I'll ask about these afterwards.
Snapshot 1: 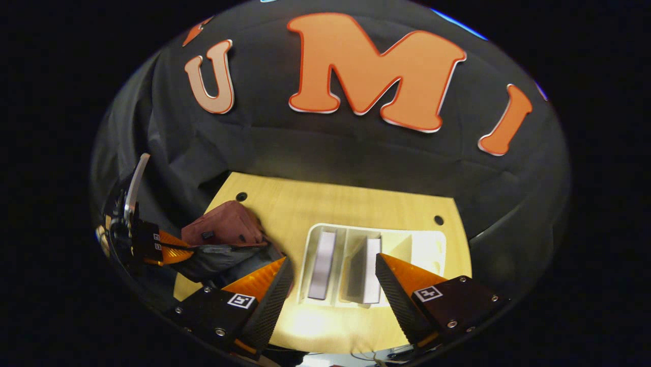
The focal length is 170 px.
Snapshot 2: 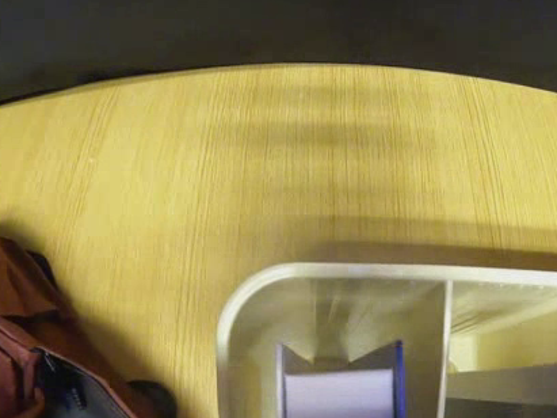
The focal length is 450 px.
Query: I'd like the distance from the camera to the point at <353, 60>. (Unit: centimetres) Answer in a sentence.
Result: The camera is 43.5 cm from the point at <353, 60>.
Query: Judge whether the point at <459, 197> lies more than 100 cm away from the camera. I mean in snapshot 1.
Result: nope
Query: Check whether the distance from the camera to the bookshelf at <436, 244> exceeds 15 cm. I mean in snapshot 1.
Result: yep
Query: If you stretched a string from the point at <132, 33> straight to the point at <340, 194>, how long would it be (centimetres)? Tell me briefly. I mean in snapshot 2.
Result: Roughly 26.3 cm.
